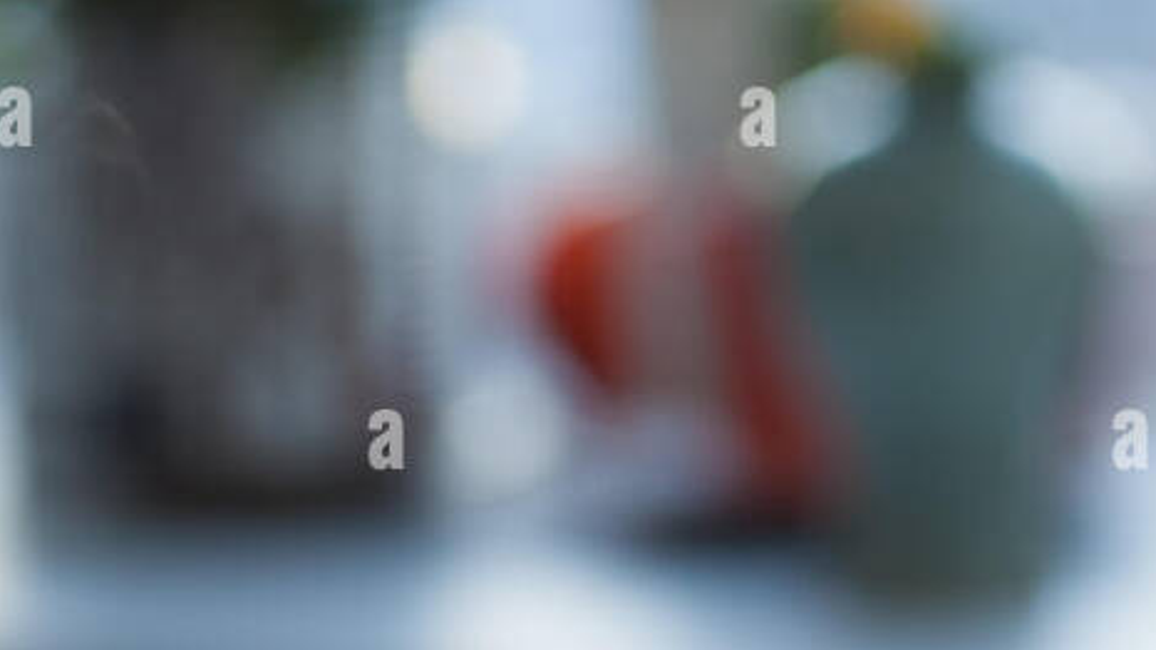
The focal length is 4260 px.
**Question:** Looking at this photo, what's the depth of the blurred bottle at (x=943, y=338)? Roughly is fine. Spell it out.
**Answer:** One hundred thirty-six centimetres.

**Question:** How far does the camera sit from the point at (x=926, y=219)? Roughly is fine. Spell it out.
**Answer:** One hundred thirty-five centimetres.

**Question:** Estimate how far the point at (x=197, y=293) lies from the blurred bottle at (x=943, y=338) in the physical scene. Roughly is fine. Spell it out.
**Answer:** Twenty-eight centimetres.

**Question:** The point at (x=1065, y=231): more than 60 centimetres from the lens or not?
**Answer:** Yes.

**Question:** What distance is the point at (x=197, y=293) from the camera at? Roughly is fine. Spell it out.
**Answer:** One hundred forty-six centimetres.

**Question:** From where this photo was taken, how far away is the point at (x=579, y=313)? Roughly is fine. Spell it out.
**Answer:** One hundred forty-nine centimetres.

